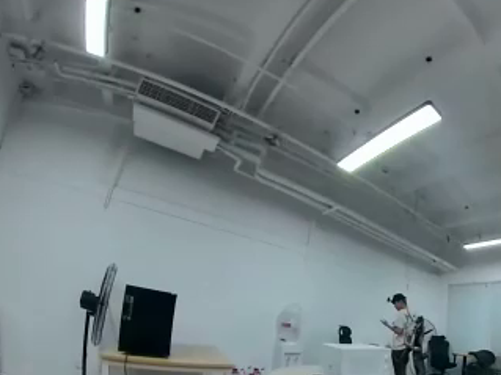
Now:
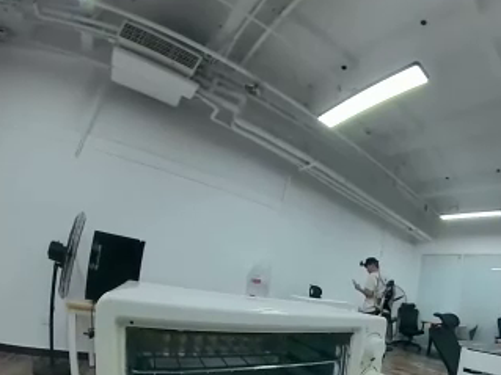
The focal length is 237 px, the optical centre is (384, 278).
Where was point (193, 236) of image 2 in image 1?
[223, 283]
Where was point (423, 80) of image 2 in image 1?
[436, 118]
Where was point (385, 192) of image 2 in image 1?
[406, 227]
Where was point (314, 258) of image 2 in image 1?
[342, 298]
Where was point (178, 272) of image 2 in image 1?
[209, 322]
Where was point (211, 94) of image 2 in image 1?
[232, 147]
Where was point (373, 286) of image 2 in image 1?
[402, 323]
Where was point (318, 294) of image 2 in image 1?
[348, 335]
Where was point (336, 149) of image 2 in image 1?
[356, 191]
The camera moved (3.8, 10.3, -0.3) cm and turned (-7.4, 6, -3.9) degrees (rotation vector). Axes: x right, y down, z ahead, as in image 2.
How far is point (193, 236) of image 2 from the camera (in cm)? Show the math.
In image 1: (223, 283)
Lens distortion: too large to triangulate
Depth ≈ 230.4 cm
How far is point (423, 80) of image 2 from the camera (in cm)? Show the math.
In image 1: (436, 118)
Lens distortion: too large to triangulate
Depth ≈ 157.4 cm
